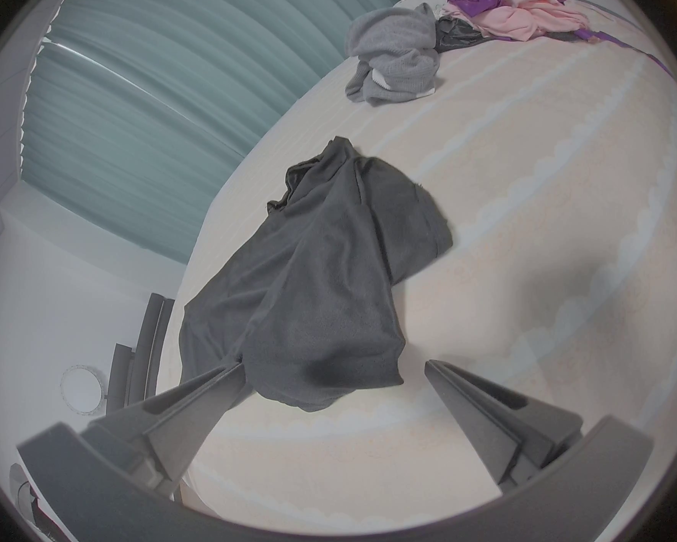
the point at (300, 409) distance to camera	14.0 centimetres.
the point at (328, 186) camera range	21.9 centimetres.
the point at (406, 431) z distance from camera	9.2 centimetres.
